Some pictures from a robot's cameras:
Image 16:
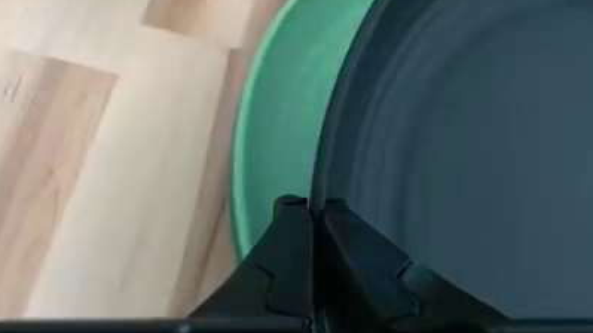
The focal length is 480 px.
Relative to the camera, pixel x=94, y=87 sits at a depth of 0.196 m.
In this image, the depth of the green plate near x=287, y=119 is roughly 0.176 m.
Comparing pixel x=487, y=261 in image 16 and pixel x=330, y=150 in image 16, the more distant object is pixel x=487, y=261 in image 16.
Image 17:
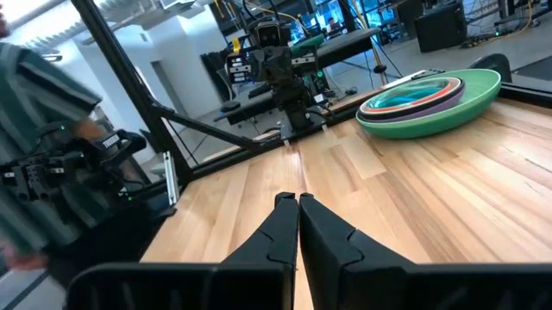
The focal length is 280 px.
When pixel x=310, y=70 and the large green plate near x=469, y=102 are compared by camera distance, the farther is pixel x=310, y=70.
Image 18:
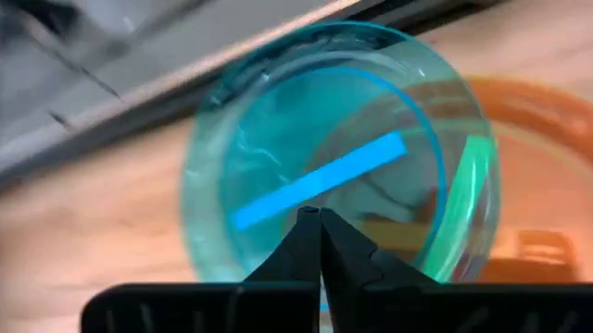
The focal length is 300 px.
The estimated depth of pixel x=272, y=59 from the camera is 0.191 m.
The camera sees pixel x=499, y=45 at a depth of 0.147 m.
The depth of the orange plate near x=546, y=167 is 0.134 m.
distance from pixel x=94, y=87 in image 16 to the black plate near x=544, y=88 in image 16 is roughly 0.166 m
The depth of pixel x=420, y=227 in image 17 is 0.313 m.
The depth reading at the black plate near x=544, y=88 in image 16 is 0.144 m.
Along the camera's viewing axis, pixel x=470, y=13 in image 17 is 4.309 m out.
